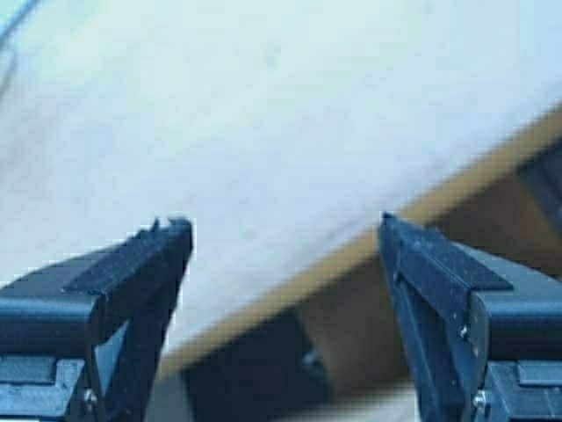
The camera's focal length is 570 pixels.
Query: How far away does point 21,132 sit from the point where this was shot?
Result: About 69.3 cm.
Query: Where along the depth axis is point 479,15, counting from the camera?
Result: About 45.1 cm.
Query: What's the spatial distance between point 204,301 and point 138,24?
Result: About 31.5 cm.
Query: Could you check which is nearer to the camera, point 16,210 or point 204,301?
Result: Point 204,301.
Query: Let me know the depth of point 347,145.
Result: About 49.7 cm.
